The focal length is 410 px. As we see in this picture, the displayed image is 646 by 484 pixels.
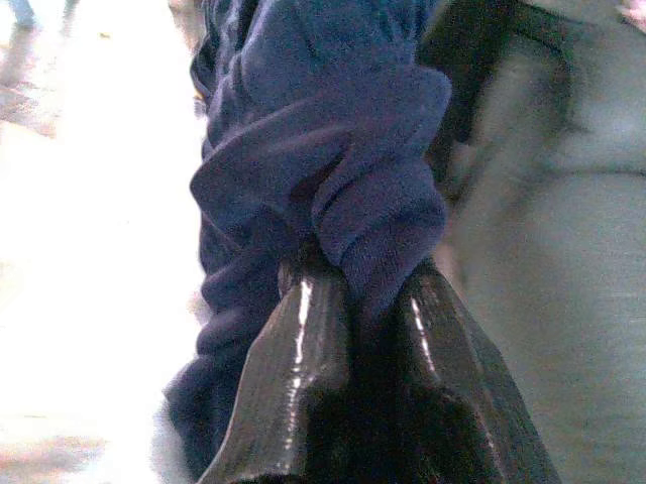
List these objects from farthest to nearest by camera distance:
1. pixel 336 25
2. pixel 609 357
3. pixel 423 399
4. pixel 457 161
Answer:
1. pixel 457 161
2. pixel 609 357
3. pixel 336 25
4. pixel 423 399

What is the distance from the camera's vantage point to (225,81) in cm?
12.1

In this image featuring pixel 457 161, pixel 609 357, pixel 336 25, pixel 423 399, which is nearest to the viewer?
pixel 423 399

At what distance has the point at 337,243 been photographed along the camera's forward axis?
0.243ft

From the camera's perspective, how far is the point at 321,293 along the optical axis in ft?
0.217

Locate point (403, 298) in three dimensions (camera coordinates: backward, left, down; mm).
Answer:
(-68, -13, 10)

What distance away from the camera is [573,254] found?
1.936ft

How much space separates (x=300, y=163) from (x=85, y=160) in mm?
1014

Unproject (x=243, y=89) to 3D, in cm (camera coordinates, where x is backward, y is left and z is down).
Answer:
(-11.3, 2.2, -4.1)

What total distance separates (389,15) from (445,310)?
0.228ft

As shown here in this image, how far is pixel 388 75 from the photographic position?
89mm

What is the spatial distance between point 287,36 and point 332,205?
0.155ft

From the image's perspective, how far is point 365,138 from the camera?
3.30 inches

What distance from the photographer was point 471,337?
6.3 centimetres

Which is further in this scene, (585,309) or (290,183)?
(585,309)

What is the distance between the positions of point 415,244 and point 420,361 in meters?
0.021

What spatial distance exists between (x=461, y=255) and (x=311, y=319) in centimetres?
89.2

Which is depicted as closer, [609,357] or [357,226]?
[357,226]

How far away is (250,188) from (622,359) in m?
0.576

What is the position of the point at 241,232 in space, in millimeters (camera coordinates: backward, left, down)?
(-118, 23, -2)

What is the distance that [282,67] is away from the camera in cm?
10.1

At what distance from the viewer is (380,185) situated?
0.250ft
